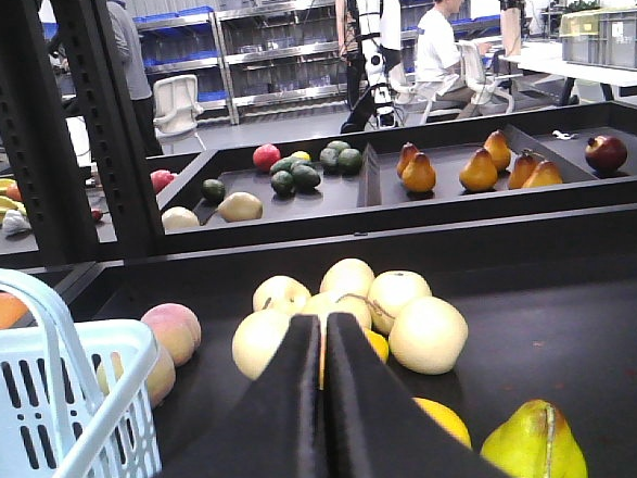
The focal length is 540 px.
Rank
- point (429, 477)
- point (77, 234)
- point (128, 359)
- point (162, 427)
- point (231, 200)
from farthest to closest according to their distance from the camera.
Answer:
point (231, 200), point (77, 234), point (162, 427), point (128, 359), point (429, 477)

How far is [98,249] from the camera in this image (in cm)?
92.6

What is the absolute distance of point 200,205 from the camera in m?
1.314

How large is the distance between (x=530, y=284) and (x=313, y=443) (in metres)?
0.731

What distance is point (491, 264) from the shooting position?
803mm

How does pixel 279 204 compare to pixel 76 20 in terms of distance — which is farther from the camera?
pixel 279 204

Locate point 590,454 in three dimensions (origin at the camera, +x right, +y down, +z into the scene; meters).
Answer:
(0.228, 0.181, 0.460)

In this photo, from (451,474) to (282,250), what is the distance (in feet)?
2.451

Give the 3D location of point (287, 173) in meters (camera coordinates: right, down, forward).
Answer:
(-0.077, -0.160, 1.297)

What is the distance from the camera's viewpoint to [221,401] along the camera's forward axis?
596mm

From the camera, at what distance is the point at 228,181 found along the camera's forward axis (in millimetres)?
1470

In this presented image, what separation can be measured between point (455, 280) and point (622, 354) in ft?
0.812

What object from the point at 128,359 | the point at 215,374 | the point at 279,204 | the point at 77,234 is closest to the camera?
the point at 128,359

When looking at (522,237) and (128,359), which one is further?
(522,237)

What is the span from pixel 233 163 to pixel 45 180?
0.784 metres

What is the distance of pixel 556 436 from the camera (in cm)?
38.8

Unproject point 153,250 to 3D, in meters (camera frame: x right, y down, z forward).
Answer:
(-0.270, 0.019, 0.881)

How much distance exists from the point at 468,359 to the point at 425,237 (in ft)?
0.759

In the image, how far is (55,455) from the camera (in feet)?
1.632

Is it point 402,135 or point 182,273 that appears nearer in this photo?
point 182,273

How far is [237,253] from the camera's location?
2.663 ft

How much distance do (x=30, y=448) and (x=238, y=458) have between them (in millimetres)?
527

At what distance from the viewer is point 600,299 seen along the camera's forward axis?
0.682 meters
